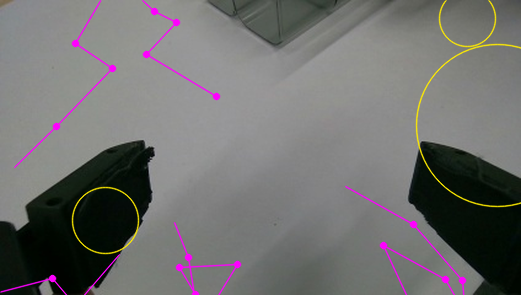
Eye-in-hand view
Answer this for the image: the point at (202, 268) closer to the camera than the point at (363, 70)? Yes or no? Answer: Yes.
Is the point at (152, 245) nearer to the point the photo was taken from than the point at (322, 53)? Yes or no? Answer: Yes.
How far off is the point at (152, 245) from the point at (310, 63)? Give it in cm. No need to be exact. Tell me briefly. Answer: Around 17 cm, point to point.
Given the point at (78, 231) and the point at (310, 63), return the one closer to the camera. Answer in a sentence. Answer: I'd say the point at (78, 231).
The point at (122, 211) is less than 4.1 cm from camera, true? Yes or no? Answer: No.
